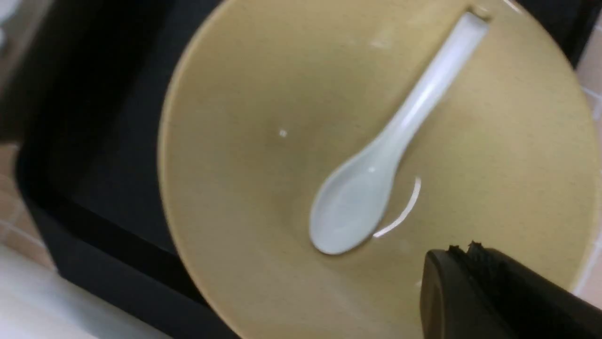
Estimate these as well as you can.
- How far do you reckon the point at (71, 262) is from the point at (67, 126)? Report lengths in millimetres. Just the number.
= 95
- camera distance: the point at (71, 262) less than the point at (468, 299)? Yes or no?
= No.
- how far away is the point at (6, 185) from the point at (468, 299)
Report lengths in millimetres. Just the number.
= 311
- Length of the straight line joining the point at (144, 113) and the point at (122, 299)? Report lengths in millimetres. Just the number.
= 126
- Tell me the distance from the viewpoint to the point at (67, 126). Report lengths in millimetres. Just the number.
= 298
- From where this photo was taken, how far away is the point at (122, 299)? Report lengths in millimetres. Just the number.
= 269
